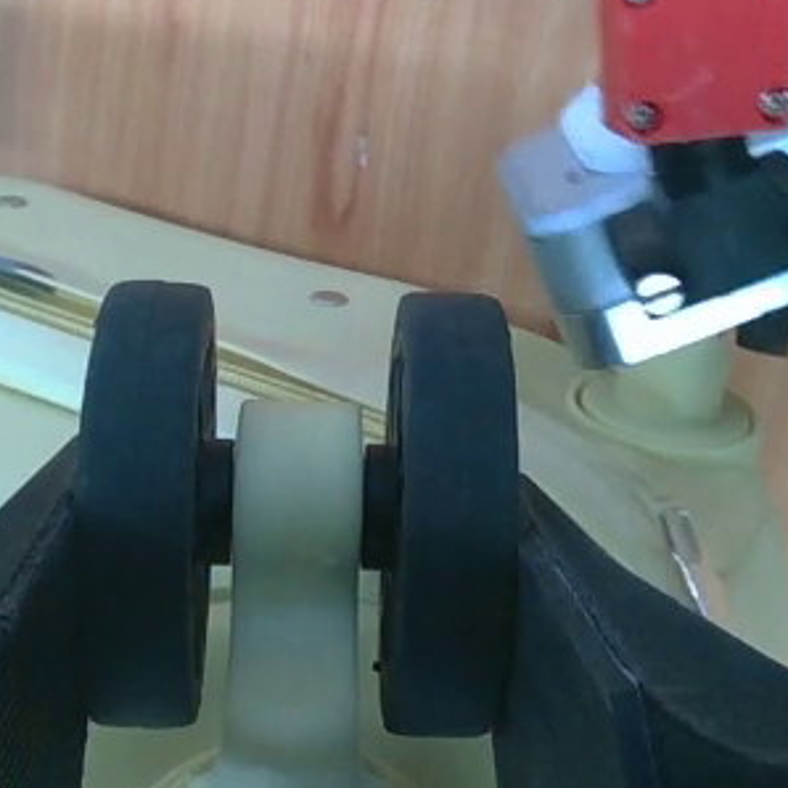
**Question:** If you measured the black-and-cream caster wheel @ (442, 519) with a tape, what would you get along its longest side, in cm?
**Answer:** approximately 4.8 centimeters

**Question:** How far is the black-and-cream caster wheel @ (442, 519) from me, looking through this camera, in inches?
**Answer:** approximately 4.5 inches

